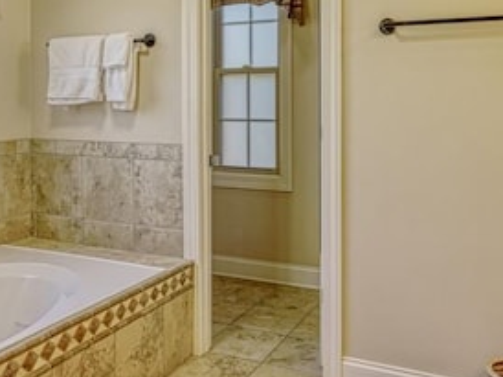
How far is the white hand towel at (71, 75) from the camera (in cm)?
275.4
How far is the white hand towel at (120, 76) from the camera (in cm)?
265.4
